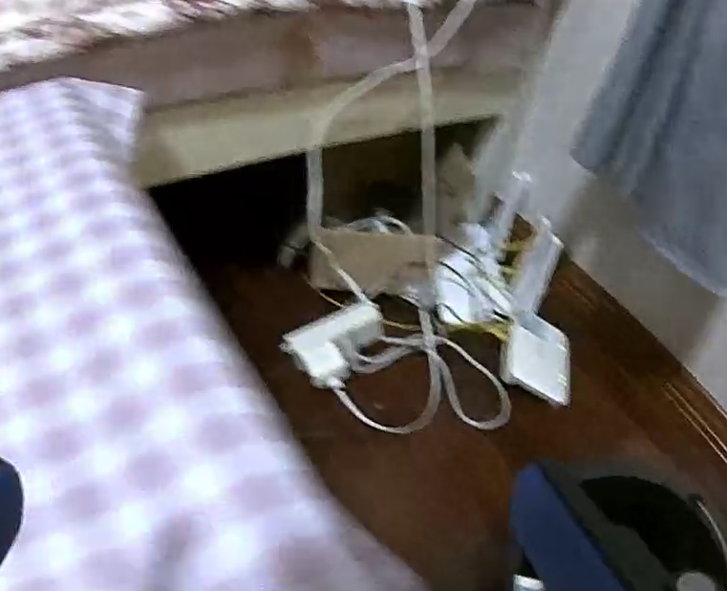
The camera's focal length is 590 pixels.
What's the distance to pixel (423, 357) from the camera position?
86.0cm.

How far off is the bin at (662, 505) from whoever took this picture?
48.3cm.

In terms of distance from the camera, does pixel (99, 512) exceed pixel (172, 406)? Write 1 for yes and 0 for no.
0

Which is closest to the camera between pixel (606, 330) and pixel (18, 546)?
Pixel (18, 546).

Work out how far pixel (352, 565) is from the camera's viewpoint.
19.1cm.

